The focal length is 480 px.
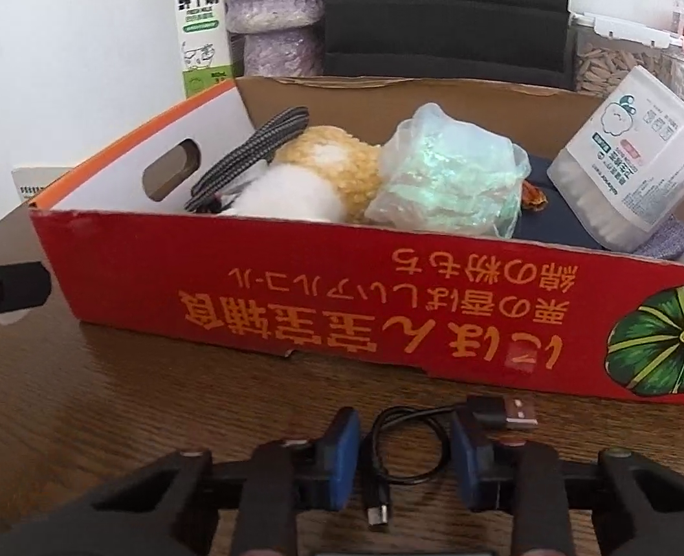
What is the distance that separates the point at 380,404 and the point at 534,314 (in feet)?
0.223

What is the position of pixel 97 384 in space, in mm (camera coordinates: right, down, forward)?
(-116, 47, 201)

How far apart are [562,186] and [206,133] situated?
0.246 metres

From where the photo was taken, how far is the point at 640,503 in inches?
2.35

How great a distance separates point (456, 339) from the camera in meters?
0.170

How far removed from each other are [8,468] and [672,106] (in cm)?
34.3

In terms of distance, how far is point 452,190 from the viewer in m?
0.180

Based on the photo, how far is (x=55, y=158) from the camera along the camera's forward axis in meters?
0.945

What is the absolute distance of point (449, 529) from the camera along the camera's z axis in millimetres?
136

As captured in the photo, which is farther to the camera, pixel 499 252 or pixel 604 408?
pixel 604 408

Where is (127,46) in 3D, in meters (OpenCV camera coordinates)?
(-0.385, -0.404, 0.714)

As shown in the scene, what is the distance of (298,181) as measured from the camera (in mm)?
225

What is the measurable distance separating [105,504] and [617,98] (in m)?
0.262

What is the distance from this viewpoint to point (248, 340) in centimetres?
20.2

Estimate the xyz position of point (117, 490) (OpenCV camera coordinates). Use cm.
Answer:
(-4.2, 3.7, 7.4)

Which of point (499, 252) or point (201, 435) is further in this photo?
point (201, 435)

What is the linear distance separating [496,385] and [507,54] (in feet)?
1.221

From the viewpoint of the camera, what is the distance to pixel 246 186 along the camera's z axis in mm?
236

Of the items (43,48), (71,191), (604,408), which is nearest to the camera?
(604,408)

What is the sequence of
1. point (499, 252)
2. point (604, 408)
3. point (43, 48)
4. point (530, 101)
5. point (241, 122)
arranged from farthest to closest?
point (43, 48) > point (241, 122) > point (530, 101) > point (604, 408) > point (499, 252)

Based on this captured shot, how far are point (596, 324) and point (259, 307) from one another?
125mm

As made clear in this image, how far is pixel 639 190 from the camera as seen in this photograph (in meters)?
0.192
